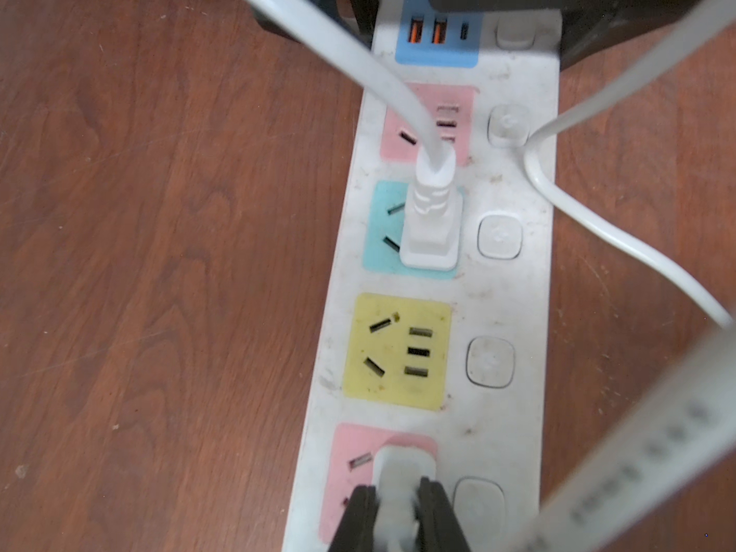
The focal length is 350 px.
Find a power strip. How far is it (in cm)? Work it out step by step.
Position in the image: (428, 373)
Endpoints: (326, 303), (546, 339)
Apparent size = √((546 - 326)² + (339 - 303)²) = 223 px
Actual size ≈ 7.8 cm
Distance from the camera = focal length · actual size / apparent size = 350 · 7.8 / 223 = 12.2 cm
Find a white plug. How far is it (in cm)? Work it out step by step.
Position in the image: (432, 213)
Endpoints: (405, 202), (462, 208)
Apparent size = √((462 - 405)² + (208 - 202)²) = 57 px
Actual size ≈ 2.0 cm
Distance from the camera = focal length · actual size / apparent size = 350 · 2.0 / 57 = 12.3 cm
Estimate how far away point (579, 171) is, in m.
0.158
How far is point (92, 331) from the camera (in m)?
0.162
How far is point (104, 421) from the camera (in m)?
0.153
